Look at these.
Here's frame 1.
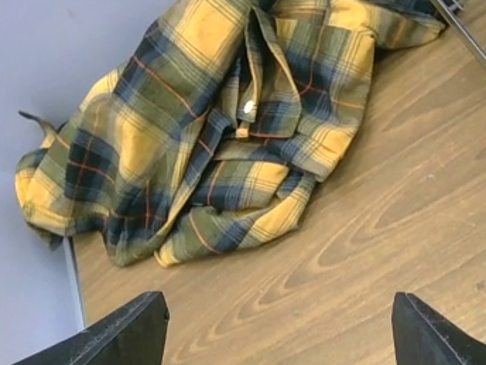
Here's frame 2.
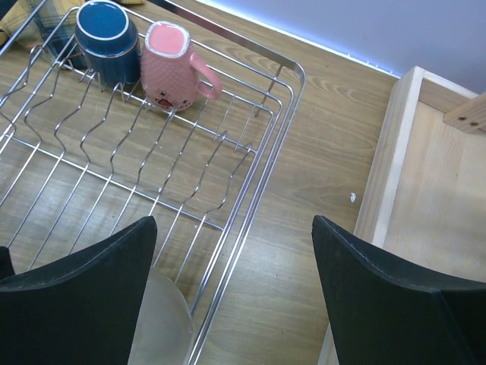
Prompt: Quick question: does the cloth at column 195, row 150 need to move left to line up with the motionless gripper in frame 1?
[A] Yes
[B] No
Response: B

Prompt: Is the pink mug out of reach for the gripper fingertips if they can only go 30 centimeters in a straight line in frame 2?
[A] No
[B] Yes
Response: A

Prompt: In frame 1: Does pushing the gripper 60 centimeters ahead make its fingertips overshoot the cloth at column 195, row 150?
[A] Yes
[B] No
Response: A

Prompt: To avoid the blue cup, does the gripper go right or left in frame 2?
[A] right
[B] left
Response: A

